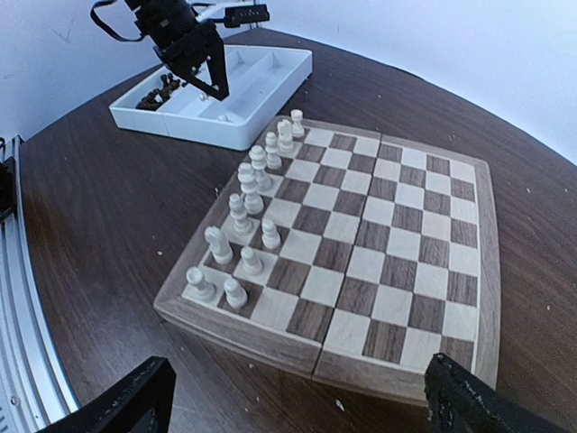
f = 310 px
How far back from the lens is the spot at pixel [178, 367]? (in cm)
~22.1 centimetres

Is distance camera to the spot at pixel [190, 357] smaller than 10 centimetres? Write 1 for yes and 0 for no.
0

What's the as-the-crow-flies distance from the spot at pixel [117, 353] to the spot at pixel [160, 354]? (in cm)
~4.5 centimetres

Give the depth of the spot at pixel [160, 354] relative to the camera. (in cm)
~22.8 centimetres

Can you estimate how far the spot at pixel [331, 161] is from the spot at pixel [190, 357]? (in cm)
~24.3 centimetres

